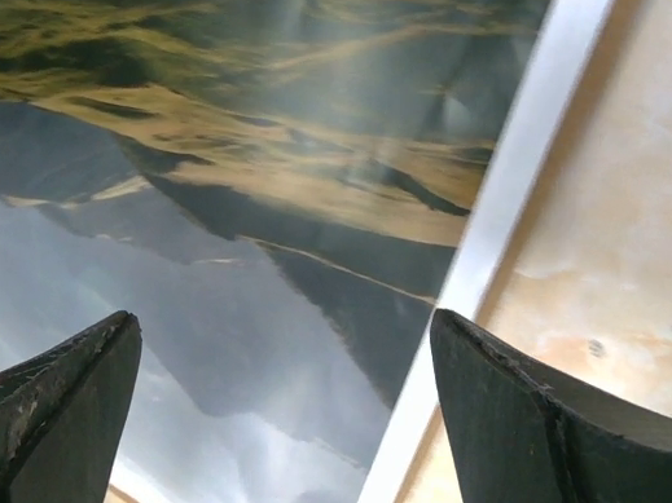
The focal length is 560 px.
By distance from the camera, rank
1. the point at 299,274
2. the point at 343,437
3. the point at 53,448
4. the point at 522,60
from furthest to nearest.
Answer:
the point at 343,437, the point at 299,274, the point at 522,60, the point at 53,448

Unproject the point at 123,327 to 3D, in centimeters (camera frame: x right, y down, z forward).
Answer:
(-5.1, 1.8, 13.1)

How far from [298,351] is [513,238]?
3.73 inches

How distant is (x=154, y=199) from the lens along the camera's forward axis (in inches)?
8.91

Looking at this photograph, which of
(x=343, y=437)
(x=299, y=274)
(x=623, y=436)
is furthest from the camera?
(x=343, y=437)

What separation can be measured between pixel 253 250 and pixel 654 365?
13.7 centimetres

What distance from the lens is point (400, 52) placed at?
0.163 m

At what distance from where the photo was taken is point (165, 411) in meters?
0.276

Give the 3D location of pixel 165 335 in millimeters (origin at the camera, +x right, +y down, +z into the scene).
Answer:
(-79, 39, 254)

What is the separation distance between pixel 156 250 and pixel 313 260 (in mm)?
77

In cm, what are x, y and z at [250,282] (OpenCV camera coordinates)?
(-3.4, 1.2, 22.0)

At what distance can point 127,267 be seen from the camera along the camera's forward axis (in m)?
0.249

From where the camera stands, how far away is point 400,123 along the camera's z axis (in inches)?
6.73

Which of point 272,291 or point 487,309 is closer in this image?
point 487,309

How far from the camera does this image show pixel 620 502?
6.7 centimetres

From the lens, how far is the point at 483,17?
0.498 feet

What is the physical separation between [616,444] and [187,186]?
0.592 ft

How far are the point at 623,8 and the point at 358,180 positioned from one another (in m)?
0.085

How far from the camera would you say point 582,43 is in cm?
14.7

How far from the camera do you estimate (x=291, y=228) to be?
20.2 centimetres

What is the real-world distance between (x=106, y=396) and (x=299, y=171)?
101 mm

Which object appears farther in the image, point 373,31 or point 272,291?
point 272,291

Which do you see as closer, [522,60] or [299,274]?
[522,60]
